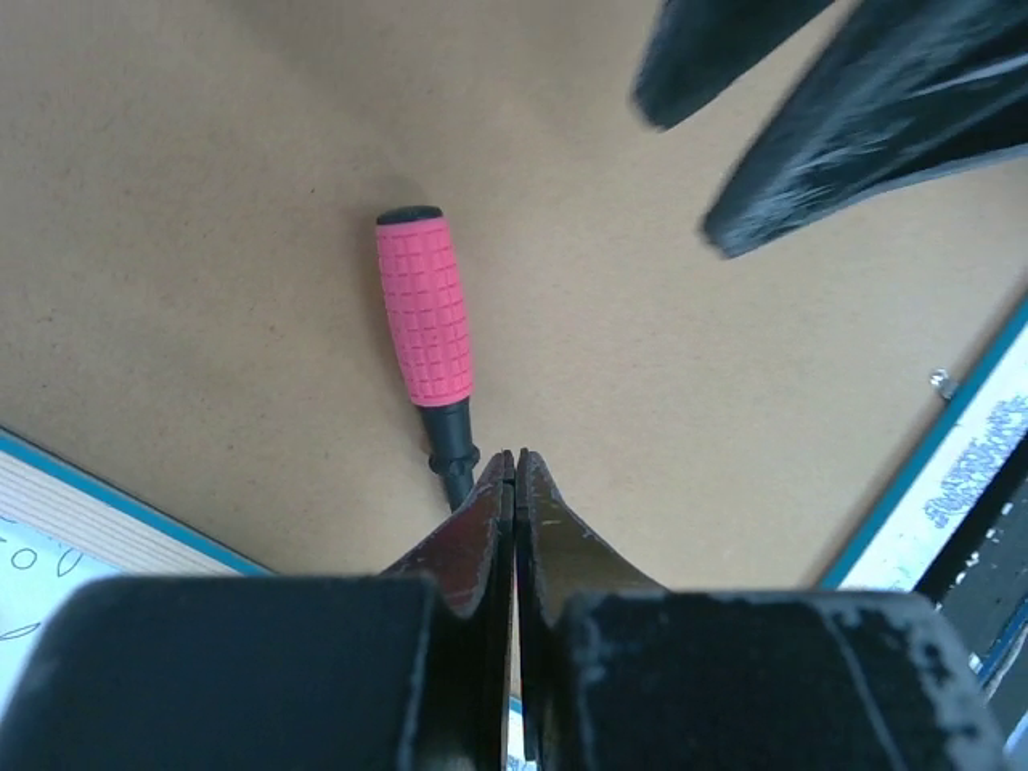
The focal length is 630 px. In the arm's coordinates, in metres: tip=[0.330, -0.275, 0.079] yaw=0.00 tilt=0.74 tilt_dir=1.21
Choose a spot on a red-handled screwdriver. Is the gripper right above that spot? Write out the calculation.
Red-handled screwdriver: pixel (415, 248)
Going straight down, the gripper lands at: (470, 425)
Gap right in the image ≈ -0.017 m
Gap up in the image ≈ 0.052 m
Image right, in the arm's axes = (cos(yaw), sin(yaw)) = (cos(0.00), sin(0.00)) = (1.000, 0.000)
Image up, in the arm's axes = (-sin(yaw), cos(yaw)) = (0.000, 1.000)
Move = gap right × image right + gap up × image up = -0.017 × (1.000, 0.000) + 0.052 × (0.000, 1.000) = (-0.017, 0.052) m
Target = tip + move = (0.330, -0.275) + (-0.017, 0.052) = (0.313, -0.223) m
Length of the move = √((-0.017)² + 0.052²) = 0.055 m
Lined up (within 0.02 m)? 0.055 ≥ 0.02, so no
